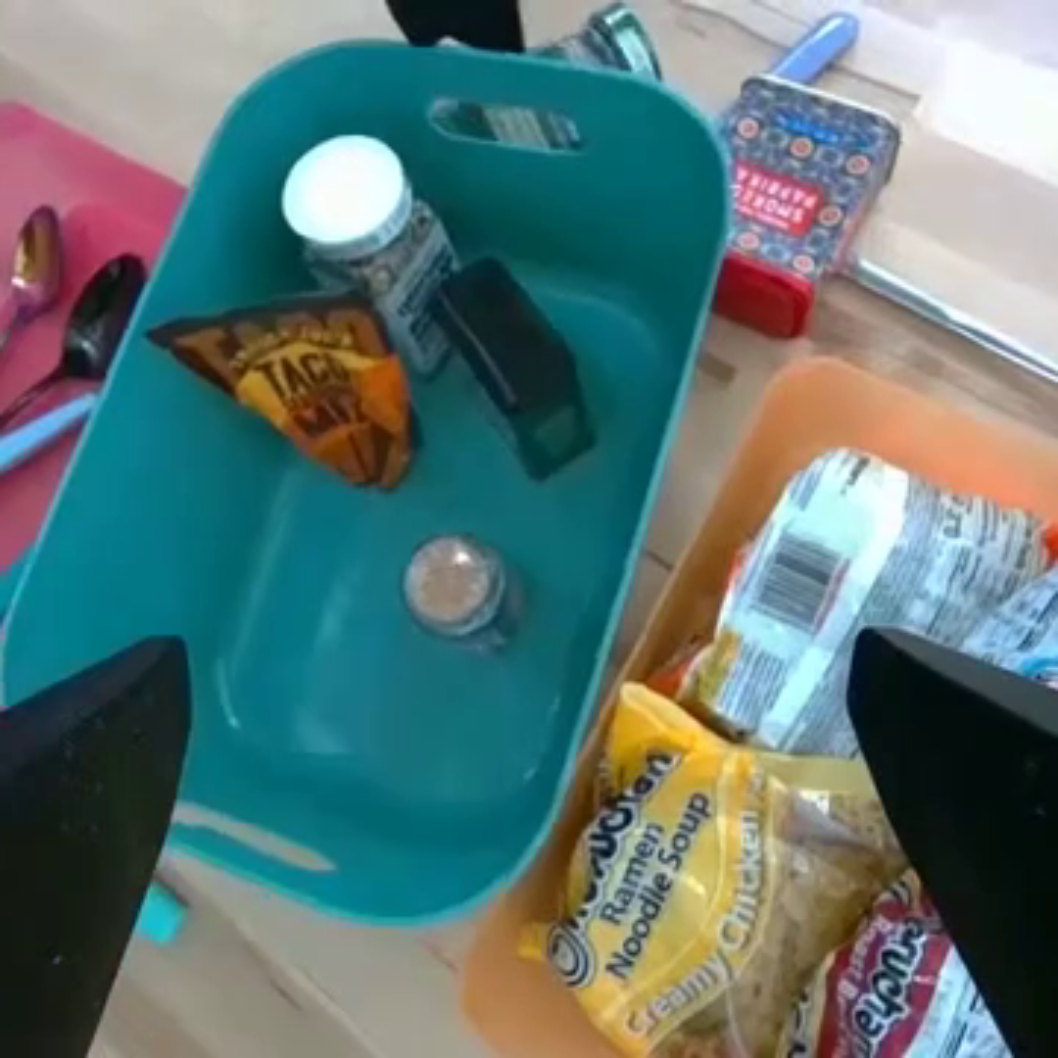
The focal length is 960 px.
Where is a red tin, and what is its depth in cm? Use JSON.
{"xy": [794, 163], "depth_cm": 36.9}
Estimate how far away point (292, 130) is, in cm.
35.3
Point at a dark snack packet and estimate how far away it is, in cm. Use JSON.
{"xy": [318, 389], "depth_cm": 35.8}
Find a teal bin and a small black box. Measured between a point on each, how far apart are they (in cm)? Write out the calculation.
Teal bin: pixel (371, 559), depth ≈ 41.6 cm
Small black box: pixel (512, 360), depth ≈ 34.6 cm
Difference across the image ≈ 9.4 cm
Depth difference = 41.6 − 34.6 = 7.0 cm
Straight-line distance = √(difference across the image² + depth difference²) = √(9.4² + 7.0²) = 11.7 cm
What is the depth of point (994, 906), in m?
0.085
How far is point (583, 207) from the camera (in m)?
0.366
